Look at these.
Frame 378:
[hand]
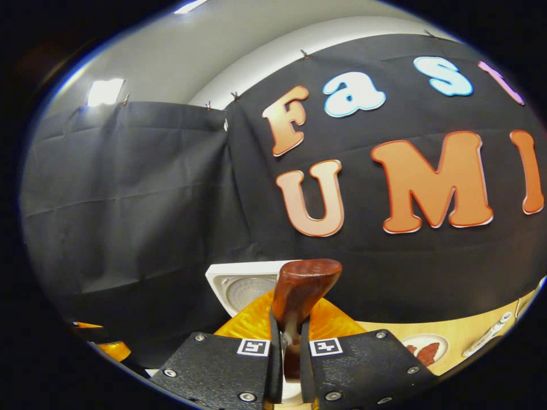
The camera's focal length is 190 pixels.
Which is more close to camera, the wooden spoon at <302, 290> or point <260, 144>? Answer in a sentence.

It's the wooden spoon at <302, 290>.

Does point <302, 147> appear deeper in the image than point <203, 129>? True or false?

False.

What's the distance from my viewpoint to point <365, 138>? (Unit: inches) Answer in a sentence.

That's 19.3 inches.

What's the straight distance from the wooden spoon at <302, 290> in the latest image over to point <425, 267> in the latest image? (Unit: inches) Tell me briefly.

Roughly 21.8 inches in a straight line.

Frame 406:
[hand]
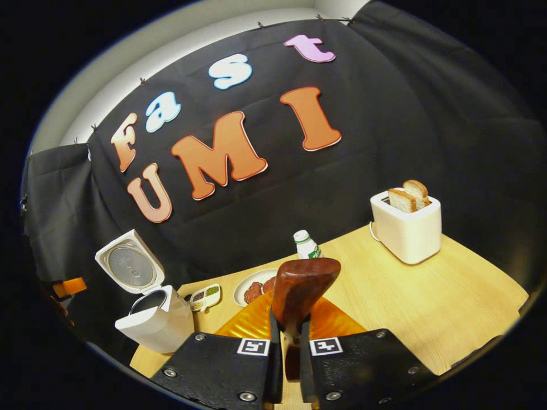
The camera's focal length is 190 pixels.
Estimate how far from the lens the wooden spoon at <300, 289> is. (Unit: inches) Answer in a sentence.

The camera is 3.0 inches from the wooden spoon at <300, 289>.

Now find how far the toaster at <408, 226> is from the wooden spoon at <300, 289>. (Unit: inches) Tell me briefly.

Straight line: 13.0 inches.

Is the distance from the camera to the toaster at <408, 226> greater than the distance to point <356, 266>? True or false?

False.

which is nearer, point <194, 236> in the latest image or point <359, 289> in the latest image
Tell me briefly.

Point <359, 289> in the latest image, it seems.

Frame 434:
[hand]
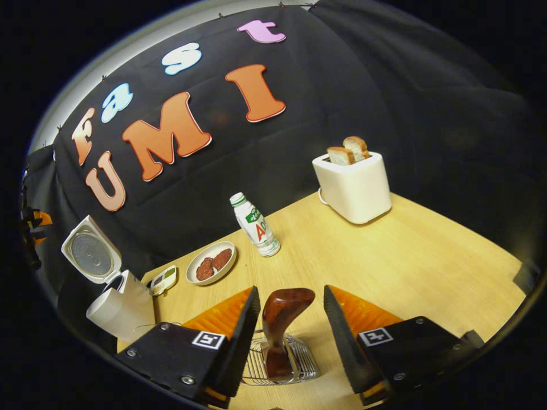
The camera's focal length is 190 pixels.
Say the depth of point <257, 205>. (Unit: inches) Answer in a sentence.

The camera is 28.9 inches from point <257, 205>.

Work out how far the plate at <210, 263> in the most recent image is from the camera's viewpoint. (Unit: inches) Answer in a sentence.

The camera is 21.1 inches from the plate at <210, 263> in the most recent image.

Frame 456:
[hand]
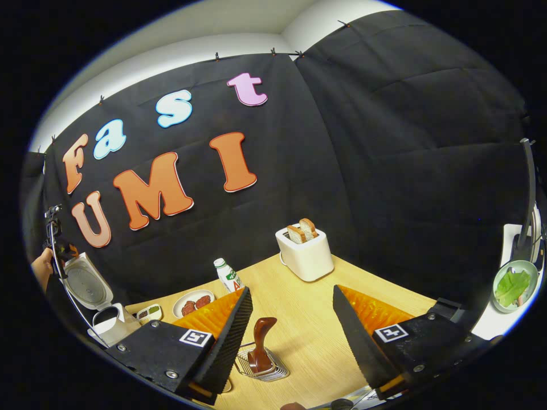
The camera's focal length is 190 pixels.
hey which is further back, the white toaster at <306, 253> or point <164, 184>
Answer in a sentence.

My answer is point <164, 184>.

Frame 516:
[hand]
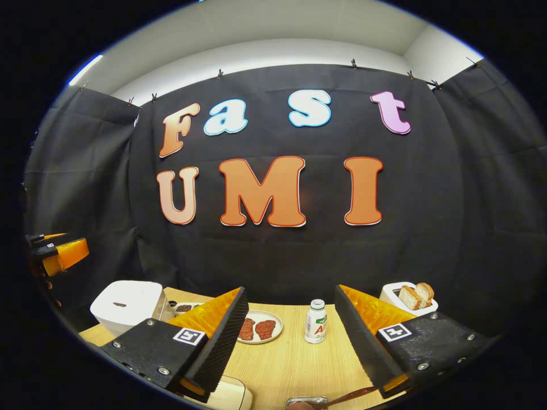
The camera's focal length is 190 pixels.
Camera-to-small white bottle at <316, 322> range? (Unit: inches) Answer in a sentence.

It's roughly 14.4 inches from the lens.

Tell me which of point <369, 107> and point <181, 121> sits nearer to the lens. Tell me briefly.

Closer: point <369, 107>

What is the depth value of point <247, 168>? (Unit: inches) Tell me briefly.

Maybe 28.8 inches.

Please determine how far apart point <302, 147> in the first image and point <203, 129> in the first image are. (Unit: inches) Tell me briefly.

Estimated: 27.0 inches.

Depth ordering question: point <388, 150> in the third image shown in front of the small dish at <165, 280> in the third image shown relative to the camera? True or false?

False.

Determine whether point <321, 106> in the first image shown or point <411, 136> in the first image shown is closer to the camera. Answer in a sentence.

Point <411, 136> in the first image shown is nearer.

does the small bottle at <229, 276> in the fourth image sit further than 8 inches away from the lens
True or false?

True.

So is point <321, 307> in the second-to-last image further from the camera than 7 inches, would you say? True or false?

True.

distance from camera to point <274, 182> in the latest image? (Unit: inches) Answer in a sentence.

The camera is 27.9 inches from point <274, 182> in the latest image.

